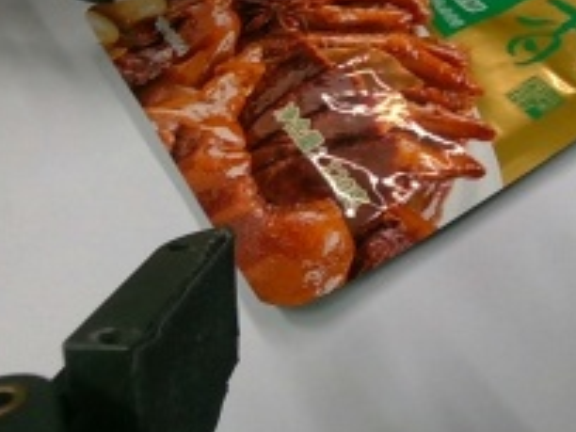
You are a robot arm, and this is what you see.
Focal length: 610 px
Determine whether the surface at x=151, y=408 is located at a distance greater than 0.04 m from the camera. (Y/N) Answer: Y
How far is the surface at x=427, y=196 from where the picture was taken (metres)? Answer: 0.16 m
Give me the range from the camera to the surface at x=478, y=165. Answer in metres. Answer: 0.17 m
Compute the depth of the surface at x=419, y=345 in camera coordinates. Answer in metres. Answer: 0.15 m
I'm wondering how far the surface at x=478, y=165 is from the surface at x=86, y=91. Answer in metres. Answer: 0.15 m
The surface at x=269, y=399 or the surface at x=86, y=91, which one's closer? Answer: The surface at x=269, y=399
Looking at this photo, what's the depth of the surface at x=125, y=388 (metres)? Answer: 0.07 m
